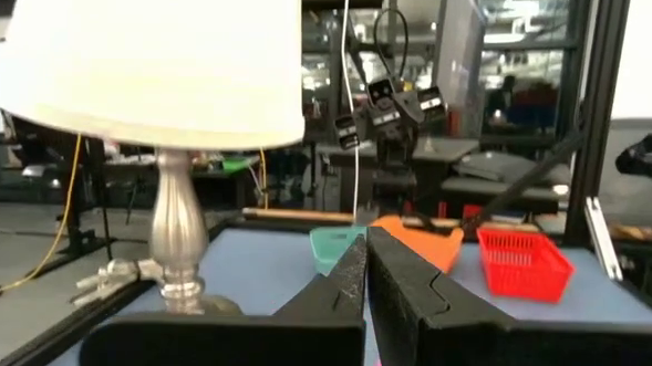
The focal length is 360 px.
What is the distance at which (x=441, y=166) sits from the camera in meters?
1.07

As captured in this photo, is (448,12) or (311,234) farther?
(448,12)

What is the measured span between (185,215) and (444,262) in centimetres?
39.9

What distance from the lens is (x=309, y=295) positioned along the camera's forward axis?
0.211 feet

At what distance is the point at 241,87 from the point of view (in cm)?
27.5

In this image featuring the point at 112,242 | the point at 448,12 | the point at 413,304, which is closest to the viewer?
the point at 413,304

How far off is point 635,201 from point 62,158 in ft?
9.61

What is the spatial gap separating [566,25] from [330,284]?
4.27 metres

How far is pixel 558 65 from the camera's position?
3387mm

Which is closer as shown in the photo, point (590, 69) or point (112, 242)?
point (590, 69)

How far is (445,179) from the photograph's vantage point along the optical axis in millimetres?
1094

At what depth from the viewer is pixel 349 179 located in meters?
1.22

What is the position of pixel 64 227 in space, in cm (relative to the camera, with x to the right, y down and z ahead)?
(-193.7, 32.8, 262.0)

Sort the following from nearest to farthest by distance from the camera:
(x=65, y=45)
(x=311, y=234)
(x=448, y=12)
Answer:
(x=65, y=45), (x=311, y=234), (x=448, y=12)

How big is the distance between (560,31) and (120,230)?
4.44 metres

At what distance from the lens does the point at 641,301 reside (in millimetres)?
519

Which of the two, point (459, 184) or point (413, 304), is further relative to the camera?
point (459, 184)

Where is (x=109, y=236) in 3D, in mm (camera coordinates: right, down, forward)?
(-1768, 433, 2890)

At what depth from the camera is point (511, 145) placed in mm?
3475

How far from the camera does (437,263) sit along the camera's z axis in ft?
1.86

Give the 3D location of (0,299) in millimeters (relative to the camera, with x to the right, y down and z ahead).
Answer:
(-1863, 665, 2021)

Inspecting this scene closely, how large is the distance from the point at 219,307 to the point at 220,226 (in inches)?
15.36

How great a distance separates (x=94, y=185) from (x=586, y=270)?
2689 millimetres
